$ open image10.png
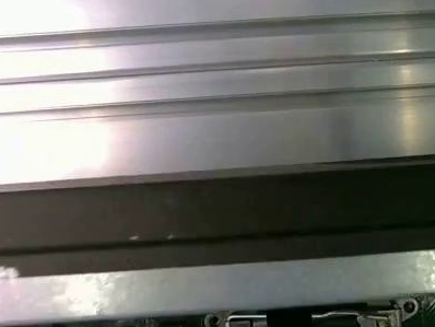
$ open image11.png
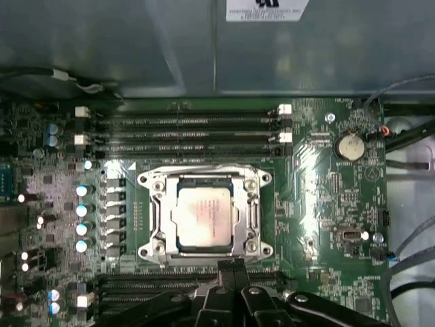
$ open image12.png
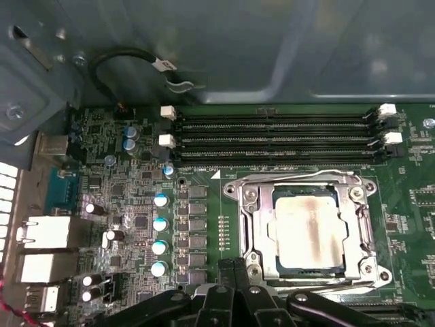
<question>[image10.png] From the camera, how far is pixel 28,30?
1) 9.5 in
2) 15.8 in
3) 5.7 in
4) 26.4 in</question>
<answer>1) 9.5 in</answer>
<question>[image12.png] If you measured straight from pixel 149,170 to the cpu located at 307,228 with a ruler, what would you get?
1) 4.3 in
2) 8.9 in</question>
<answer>1) 4.3 in</answer>
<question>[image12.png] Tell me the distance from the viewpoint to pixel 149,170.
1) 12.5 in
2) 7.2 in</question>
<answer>2) 7.2 in</answer>
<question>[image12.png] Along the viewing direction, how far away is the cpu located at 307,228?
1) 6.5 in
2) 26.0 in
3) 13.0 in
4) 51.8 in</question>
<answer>1) 6.5 in</answer>
